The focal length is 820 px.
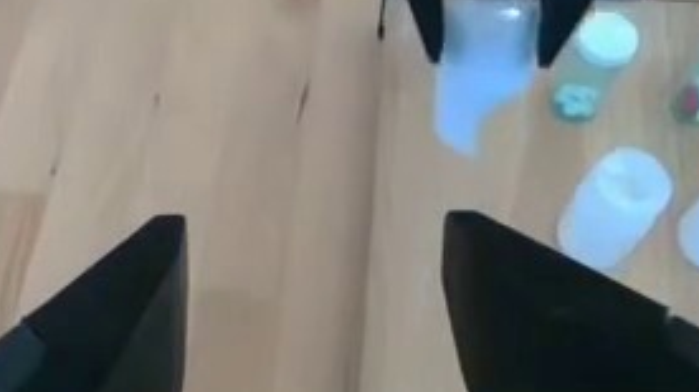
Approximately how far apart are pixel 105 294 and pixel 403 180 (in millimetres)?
348

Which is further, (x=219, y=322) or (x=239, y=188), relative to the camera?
(x=239, y=188)

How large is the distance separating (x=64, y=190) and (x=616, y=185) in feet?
0.962

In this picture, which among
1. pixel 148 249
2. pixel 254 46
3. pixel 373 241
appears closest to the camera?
pixel 148 249

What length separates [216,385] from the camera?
41.7 centimetres

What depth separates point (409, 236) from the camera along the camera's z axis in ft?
1.343

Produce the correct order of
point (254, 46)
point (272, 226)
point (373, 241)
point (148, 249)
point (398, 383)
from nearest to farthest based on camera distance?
point (148, 249) → point (398, 383) → point (373, 241) → point (272, 226) → point (254, 46)

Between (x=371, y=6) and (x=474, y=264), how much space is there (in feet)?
1.444

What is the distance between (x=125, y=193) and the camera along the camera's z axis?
462 millimetres

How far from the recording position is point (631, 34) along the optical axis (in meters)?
0.388

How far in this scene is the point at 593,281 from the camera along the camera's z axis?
3.47 inches

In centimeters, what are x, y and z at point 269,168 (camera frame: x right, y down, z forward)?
(-4.7, -1.6, 47.2)

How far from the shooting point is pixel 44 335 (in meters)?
0.069

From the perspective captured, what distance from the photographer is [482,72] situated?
0.920 feet

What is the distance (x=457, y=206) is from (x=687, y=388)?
0.350 metres

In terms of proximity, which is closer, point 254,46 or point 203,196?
point 203,196

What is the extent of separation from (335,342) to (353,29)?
0.199m

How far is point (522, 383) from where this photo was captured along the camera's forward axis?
93 millimetres

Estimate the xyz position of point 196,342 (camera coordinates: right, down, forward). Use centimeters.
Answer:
(-8.0, 7.5, 42.6)

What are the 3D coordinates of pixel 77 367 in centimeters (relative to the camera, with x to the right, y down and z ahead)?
(-2.2, 1.4, 6.4)

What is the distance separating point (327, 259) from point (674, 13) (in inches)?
9.32

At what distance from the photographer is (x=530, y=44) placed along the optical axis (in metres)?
0.277
